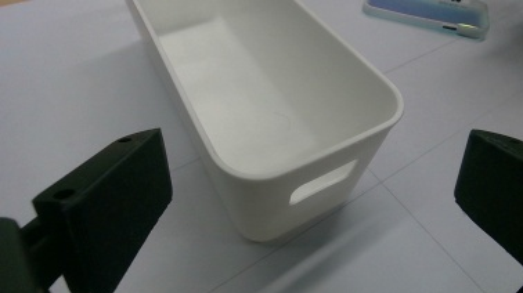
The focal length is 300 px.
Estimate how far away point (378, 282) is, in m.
0.19
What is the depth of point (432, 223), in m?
0.22
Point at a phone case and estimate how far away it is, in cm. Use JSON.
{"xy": [428, 15], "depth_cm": 36.6}
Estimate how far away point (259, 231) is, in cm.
17.5
